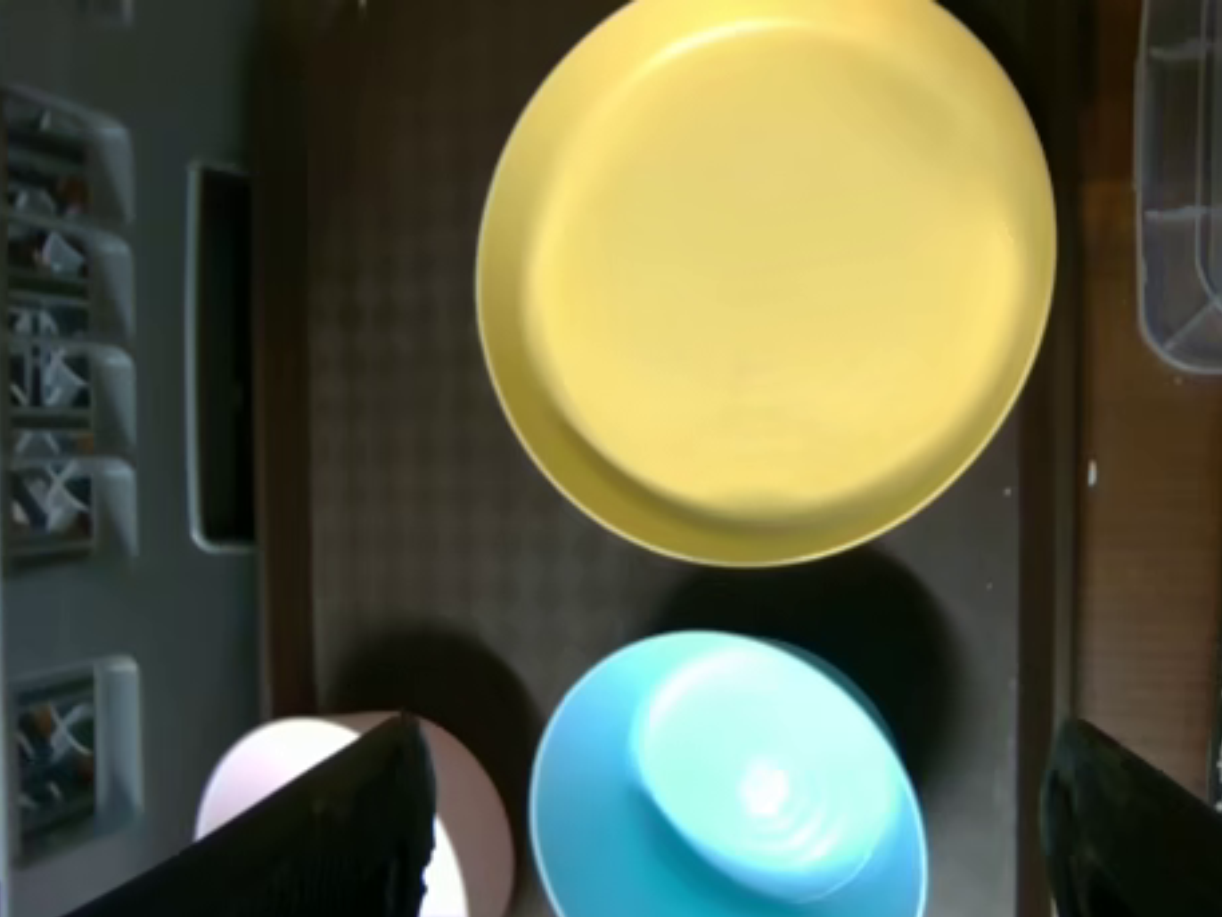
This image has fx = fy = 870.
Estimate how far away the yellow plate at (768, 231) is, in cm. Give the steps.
Actual size ~ 18.2 cm
Edges: (479, 283), (1049, 283)
Size in the image = 1049 - 479 = 570 px
Depth = focal length * actual size / size in the image = 870 * 18.2 / 570 = 27.8 cm
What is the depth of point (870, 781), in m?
0.269
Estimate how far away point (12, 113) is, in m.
0.265
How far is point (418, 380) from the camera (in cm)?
32.7
